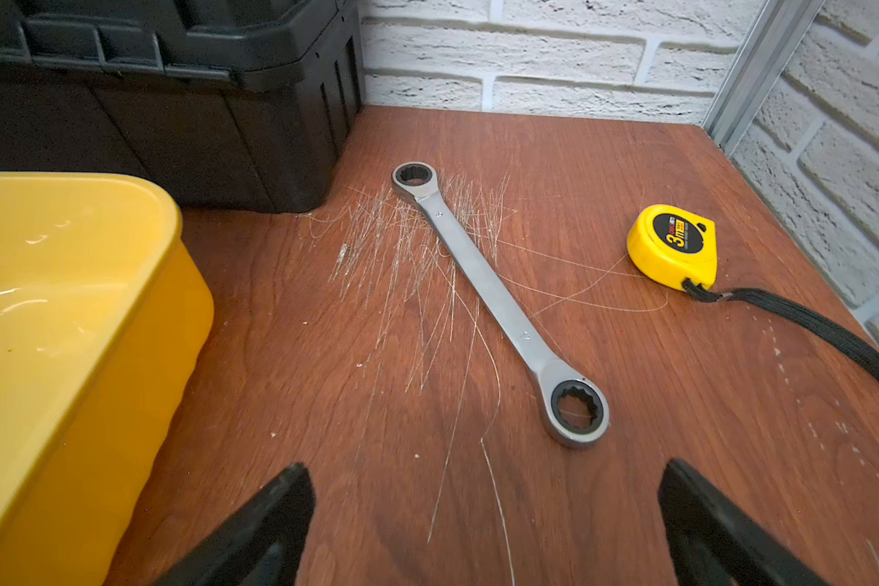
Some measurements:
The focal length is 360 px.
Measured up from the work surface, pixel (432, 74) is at 0.02 m.
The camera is 0.17 m above the work surface.
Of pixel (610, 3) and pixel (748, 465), pixel (748, 465) is lower.
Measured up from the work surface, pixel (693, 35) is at 0.08 m.
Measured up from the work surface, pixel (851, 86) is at 0.08 m.
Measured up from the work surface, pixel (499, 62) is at 0.04 m.
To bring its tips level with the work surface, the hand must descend 0.07 m.
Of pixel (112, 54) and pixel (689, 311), pixel (689, 311) is lower.
